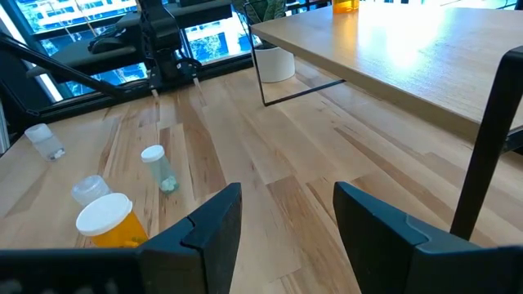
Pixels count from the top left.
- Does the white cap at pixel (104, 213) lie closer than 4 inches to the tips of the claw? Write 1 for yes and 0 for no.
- 0
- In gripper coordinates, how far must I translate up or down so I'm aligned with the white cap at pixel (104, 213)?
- 3.2 inches down
